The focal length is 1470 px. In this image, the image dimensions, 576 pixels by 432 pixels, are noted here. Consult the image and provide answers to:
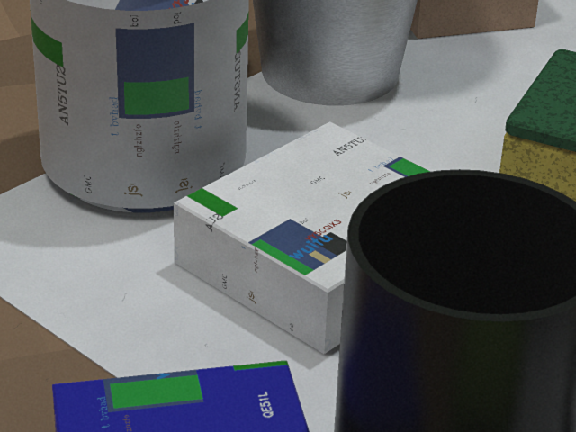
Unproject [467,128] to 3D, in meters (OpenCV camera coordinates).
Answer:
(0.078, -0.038, 0.637)

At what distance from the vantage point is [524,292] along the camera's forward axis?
44.6cm

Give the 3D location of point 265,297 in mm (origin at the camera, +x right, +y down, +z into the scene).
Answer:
(-8, 29, 514)

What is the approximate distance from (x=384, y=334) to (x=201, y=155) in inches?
7.45

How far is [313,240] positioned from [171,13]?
0.313ft

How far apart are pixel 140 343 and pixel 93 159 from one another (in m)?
0.085

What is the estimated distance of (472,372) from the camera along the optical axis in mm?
383

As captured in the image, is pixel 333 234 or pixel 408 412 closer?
pixel 408 412

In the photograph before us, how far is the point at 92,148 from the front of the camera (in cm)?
55.4

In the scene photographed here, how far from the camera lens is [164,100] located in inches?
21.28

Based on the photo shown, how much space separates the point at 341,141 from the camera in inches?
22.41

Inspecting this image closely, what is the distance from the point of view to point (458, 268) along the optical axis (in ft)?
1.476

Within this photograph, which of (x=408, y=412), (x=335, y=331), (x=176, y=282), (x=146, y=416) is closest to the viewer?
(x=408, y=412)

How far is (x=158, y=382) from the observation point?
44.5 centimetres

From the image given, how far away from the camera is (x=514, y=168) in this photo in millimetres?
575

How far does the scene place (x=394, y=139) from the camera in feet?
2.055

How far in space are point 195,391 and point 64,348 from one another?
7.8 cm

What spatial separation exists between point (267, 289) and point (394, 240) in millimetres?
87

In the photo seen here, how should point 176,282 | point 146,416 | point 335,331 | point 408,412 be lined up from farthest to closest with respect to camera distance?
1. point 176,282
2. point 335,331
3. point 146,416
4. point 408,412

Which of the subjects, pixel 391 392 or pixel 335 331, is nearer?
pixel 391 392

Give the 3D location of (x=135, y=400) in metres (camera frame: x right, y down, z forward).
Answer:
(-0.046, 0.055, 0.439)

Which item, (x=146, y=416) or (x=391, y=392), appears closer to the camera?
(x=391, y=392)

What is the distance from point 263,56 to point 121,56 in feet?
0.453
